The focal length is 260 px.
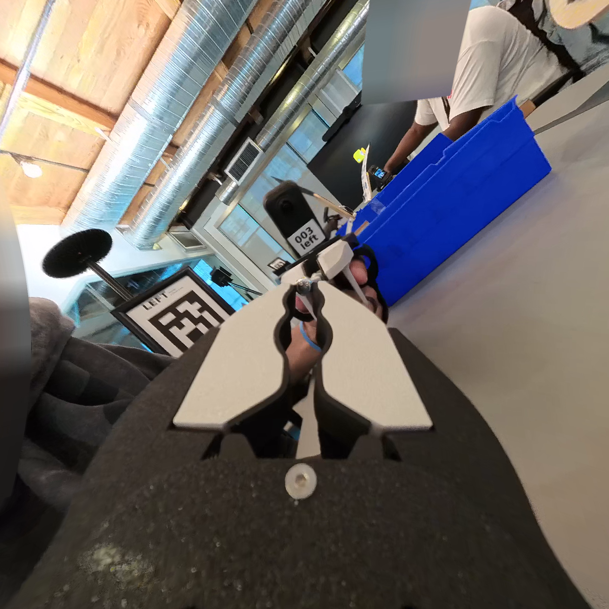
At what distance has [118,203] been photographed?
284.9 centimetres

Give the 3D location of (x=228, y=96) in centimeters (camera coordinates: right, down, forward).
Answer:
(-84.6, -232.5, 285.7)

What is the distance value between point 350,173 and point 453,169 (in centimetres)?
381.9

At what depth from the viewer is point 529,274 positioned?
21.6cm

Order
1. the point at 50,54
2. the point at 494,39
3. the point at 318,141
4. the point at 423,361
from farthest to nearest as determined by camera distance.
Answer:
the point at 318,141 > the point at 50,54 > the point at 494,39 > the point at 423,361

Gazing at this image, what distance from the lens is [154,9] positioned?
2.25 meters

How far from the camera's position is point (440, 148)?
2.852ft

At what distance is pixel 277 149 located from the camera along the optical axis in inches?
185.44

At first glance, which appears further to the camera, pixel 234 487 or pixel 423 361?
pixel 423 361

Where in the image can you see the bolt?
(305, 288)

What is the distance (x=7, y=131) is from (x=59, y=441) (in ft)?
10.66

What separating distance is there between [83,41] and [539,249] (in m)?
3.41

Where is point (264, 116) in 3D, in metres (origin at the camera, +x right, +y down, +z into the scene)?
(-0.662, -3.106, 4.216)

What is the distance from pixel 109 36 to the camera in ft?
7.08

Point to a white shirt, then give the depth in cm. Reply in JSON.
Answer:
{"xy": [487, 59], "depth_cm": 94.4}

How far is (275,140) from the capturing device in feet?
14.21

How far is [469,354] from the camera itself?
20.1 cm

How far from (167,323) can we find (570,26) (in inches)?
32.57
